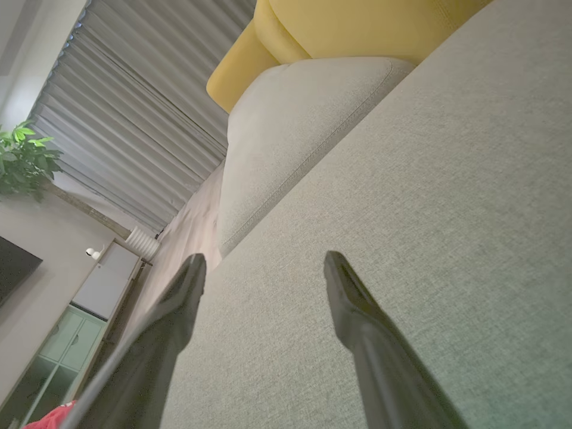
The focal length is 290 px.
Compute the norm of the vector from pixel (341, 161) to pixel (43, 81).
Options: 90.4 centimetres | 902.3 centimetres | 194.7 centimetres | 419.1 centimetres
419.1 centimetres
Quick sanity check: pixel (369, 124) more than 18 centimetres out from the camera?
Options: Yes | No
Yes
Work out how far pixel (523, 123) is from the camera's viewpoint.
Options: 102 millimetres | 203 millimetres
203 millimetres
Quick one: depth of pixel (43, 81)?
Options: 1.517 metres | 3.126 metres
3.126 metres
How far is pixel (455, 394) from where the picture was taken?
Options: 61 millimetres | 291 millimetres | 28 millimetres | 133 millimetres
133 millimetres
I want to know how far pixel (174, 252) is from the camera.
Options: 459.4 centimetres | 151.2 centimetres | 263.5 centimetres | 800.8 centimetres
263.5 centimetres
